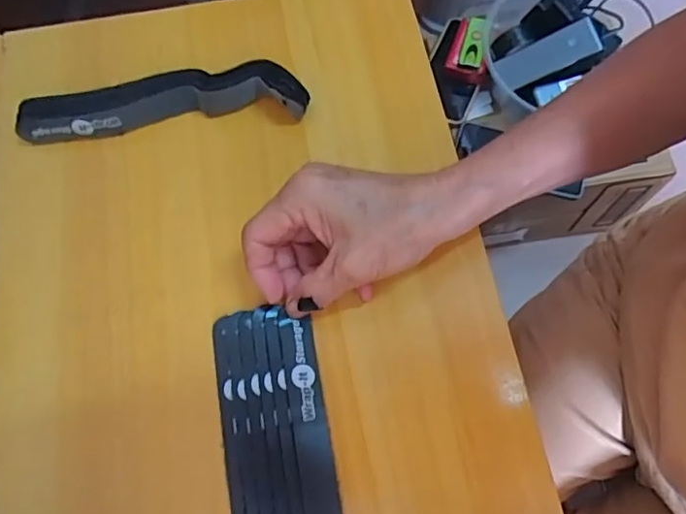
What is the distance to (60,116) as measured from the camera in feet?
1.184

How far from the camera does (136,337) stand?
0.326 meters

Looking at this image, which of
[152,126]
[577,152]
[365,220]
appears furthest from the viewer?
[152,126]

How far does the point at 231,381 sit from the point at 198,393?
19mm

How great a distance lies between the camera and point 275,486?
29.6 centimetres

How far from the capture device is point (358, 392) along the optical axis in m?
0.315

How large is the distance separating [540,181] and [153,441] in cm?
25.4

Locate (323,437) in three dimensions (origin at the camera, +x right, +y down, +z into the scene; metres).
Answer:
(-0.010, 0.098, 0.305)

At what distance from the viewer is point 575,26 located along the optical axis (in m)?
0.692

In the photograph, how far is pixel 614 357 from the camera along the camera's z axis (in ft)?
1.280

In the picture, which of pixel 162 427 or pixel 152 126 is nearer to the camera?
pixel 162 427

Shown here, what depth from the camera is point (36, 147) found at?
377mm

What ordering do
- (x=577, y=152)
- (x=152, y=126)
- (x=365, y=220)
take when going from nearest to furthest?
(x=365, y=220) → (x=577, y=152) → (x=152, y=126)

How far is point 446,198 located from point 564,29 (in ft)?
1.728

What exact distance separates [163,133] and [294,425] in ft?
0.696

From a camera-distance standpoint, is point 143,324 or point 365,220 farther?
point 143,324

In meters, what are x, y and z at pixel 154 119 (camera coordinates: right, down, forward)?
(-0.126, -0.092, 0.379)

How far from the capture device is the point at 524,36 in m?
0.712

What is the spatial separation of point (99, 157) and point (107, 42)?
9.4cm

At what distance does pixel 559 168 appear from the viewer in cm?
30.9

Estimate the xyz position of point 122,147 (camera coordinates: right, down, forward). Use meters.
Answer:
(-0.147, -0.073, 0.377)

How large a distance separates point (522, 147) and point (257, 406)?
0.200 metres
